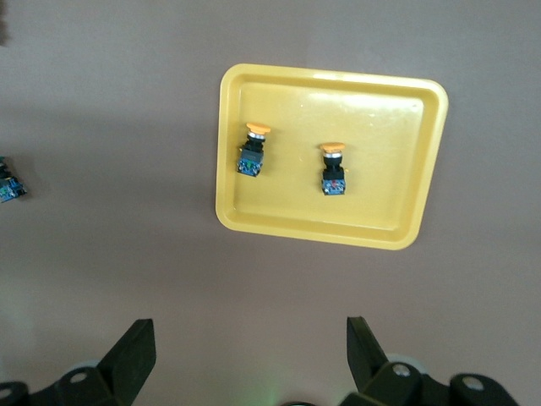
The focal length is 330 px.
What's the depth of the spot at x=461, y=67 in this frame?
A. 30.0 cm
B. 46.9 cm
B.
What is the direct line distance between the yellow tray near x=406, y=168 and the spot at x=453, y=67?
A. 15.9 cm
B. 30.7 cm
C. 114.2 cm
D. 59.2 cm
A.
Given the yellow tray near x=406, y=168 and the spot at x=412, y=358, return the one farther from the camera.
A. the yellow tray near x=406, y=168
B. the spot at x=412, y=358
B.
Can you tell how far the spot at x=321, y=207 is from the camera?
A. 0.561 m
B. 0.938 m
A.
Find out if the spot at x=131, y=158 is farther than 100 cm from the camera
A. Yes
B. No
B.
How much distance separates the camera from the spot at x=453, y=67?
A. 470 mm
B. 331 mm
A.
